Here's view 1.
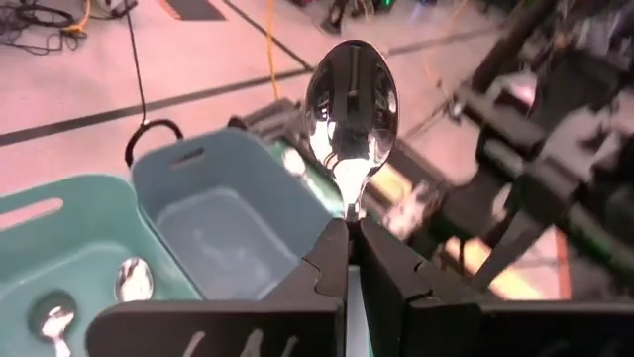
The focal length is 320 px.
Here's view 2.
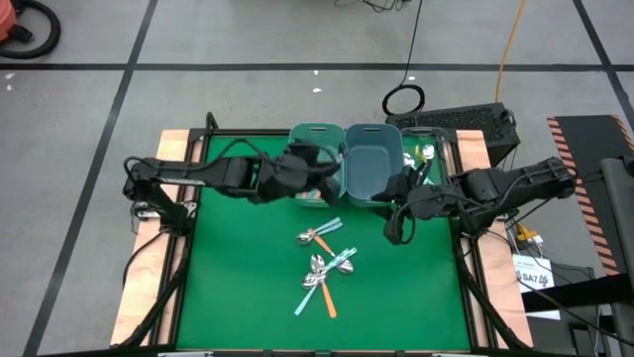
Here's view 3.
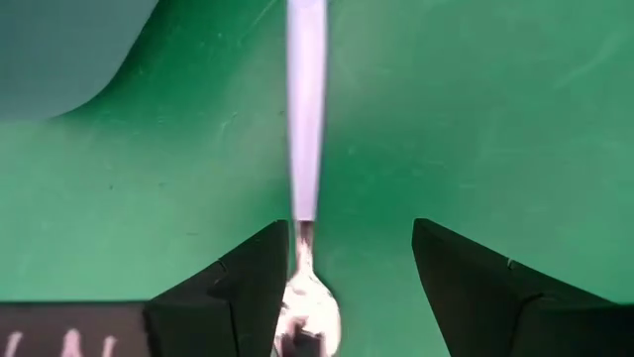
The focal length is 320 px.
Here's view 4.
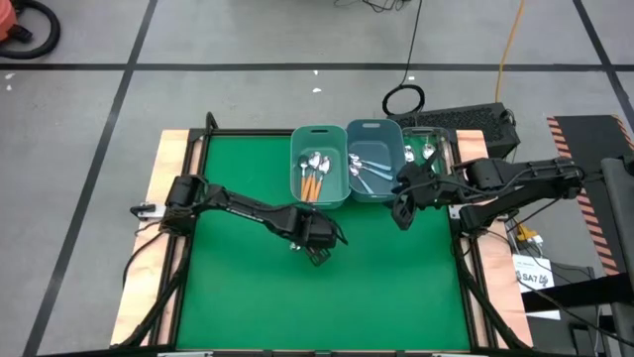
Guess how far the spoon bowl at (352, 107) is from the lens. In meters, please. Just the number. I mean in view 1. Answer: 0.103
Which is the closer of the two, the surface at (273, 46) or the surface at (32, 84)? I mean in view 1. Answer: surface at (32, 84)
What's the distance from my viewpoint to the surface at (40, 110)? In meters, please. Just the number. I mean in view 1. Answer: 1.534
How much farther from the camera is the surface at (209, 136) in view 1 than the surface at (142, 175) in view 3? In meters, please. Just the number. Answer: 0.336
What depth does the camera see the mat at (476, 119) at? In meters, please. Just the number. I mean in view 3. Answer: 0.130
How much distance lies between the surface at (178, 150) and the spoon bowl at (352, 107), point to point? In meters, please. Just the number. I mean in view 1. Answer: 0.394
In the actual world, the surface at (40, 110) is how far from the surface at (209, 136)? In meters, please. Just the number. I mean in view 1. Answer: 1.621
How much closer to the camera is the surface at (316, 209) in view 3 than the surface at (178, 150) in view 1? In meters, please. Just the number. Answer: 0.305
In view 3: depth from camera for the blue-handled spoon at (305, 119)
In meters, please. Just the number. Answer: 0.126
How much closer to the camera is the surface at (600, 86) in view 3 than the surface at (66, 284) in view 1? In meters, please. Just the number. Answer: 0.250
